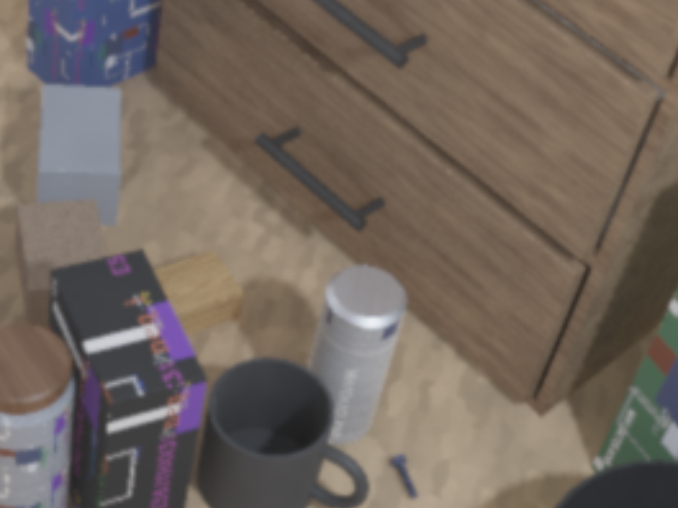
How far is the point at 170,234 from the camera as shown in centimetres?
110.0

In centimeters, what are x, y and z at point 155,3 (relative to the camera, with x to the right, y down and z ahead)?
(-15.3, -21.0, 117.9)

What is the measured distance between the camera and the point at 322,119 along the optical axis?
1.054 m

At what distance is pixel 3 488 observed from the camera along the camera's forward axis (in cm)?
84.0

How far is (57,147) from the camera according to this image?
1.063 meters

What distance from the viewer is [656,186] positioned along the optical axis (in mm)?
885

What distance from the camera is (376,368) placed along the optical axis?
3.048 feet

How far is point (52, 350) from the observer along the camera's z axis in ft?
2.664

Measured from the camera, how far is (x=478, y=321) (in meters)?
1.021

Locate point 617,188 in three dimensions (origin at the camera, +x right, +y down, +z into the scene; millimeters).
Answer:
(176, -41, 876)

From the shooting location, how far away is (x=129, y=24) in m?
1.172
